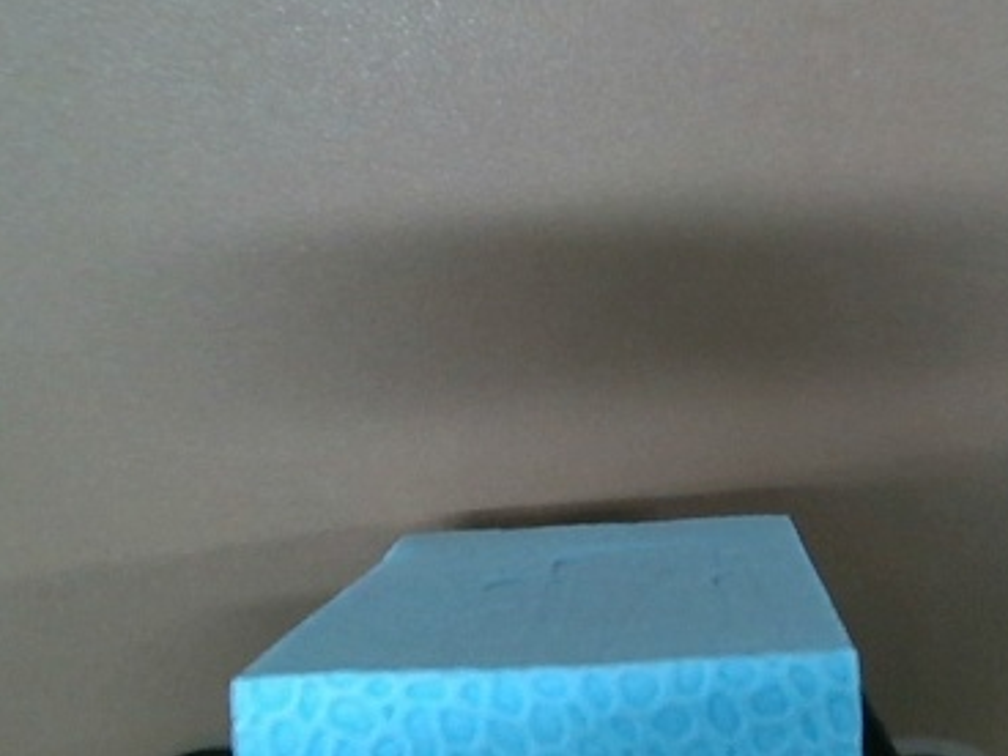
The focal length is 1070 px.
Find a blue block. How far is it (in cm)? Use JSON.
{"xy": [519, 702], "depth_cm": 10.0}
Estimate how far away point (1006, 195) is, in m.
0.176
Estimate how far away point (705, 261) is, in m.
0.173
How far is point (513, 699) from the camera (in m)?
0.100
